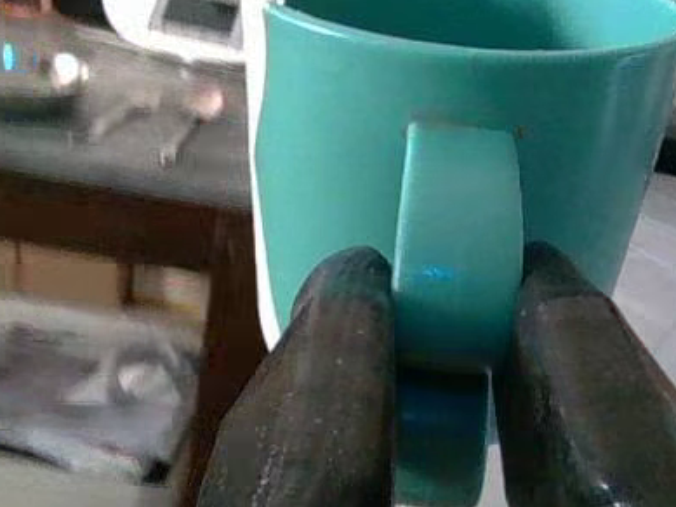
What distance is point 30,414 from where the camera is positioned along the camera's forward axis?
939 millimetres

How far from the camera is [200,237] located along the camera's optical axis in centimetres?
57.9

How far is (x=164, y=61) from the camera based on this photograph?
2.853ft

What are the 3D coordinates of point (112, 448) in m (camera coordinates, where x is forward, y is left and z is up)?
(0.924, 0.291, -0.250)

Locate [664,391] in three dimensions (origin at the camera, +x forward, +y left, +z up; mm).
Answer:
(64, -30, -13)

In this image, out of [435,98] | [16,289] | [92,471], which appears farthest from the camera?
[16,289]

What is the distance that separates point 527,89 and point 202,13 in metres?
0.865

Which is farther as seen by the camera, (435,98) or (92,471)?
(92,471)

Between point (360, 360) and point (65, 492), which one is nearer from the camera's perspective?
point (360, 360)

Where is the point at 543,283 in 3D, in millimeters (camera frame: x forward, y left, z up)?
(78, -23, -3)

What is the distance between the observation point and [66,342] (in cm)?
108.5

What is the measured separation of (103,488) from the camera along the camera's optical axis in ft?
3.146

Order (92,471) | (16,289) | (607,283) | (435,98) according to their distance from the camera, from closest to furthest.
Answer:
(435,98) < (607,283) < (92,471) < (16,289)

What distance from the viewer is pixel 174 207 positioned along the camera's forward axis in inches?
21.92

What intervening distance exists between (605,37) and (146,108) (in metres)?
0.579

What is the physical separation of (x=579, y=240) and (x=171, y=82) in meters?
0.732

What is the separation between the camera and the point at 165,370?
1045mm

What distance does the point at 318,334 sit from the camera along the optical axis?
0.233ft

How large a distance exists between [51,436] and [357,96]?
94.0cm

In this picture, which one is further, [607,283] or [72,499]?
[72,499]

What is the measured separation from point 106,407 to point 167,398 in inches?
3.16

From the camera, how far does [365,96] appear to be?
9.7 cm
